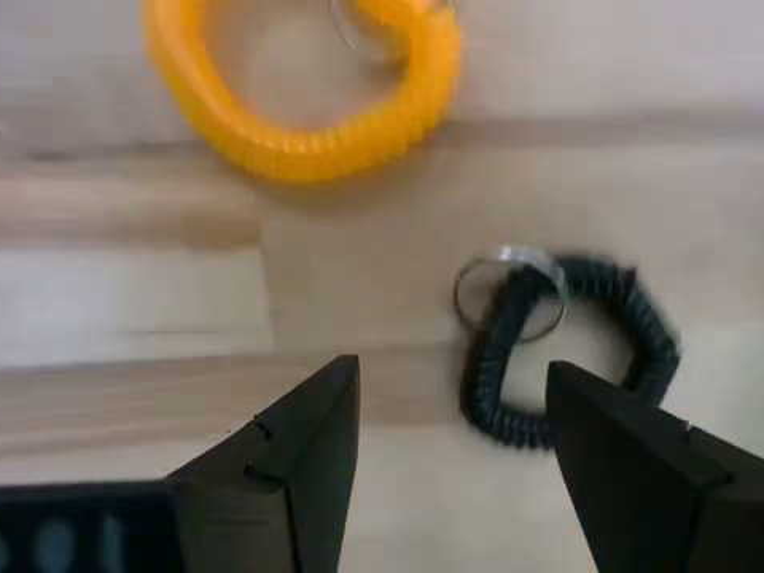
A sideways reach starts at the black spring keychain located at (x=573, y=277) and ends at the orange spring keychain located at (x=290, y=156). Which image direction is that, right or left? Answer: Left
If the black spring keychain located at (x=573, y=277) tows the orange spring keychain located at (x=290, y=156) behind it, which way is the pair heading in the image, right or left? Answer: Right
